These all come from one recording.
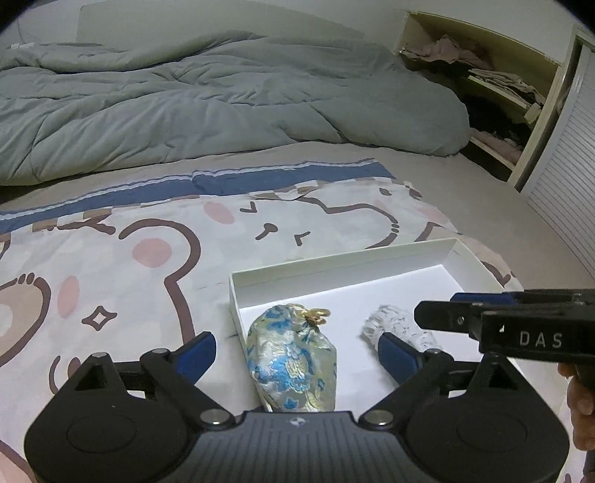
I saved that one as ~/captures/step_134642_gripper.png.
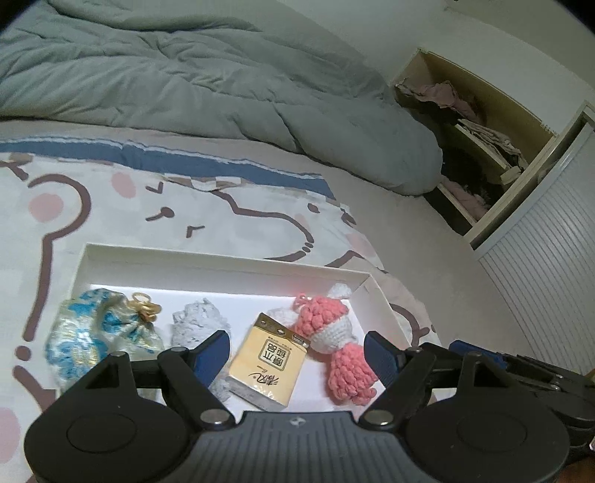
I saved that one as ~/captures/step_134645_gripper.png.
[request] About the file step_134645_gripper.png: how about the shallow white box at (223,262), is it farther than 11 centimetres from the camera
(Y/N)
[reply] Y
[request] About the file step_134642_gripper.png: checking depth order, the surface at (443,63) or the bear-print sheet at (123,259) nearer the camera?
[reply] Should be the bear-print sheet at (123,259).
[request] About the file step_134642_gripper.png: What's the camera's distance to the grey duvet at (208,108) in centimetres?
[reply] About 46.0 centimetres.
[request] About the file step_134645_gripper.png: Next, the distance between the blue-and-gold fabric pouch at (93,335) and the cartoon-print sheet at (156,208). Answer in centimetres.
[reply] I'd say 20.9 centimetres.
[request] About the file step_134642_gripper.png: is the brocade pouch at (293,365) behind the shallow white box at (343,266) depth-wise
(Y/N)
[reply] N
